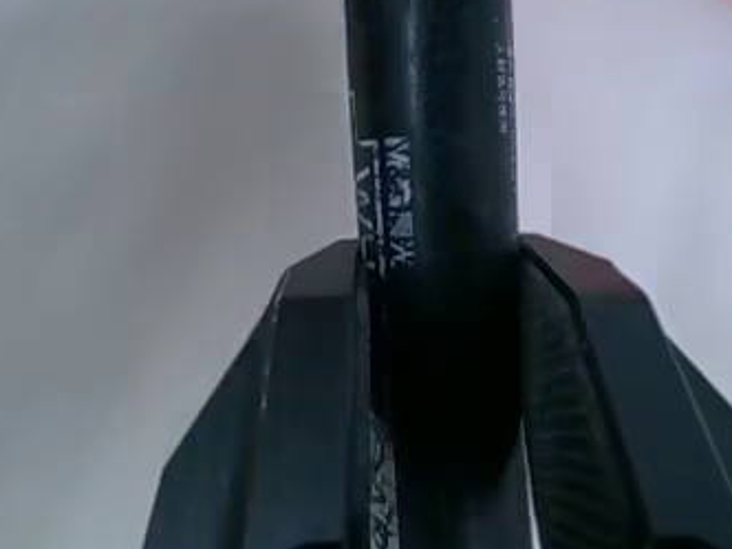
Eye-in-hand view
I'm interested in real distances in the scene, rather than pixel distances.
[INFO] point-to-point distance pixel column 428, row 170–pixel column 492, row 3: 2 cm
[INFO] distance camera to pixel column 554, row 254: 9 cm
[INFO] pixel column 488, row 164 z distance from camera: 9 cm
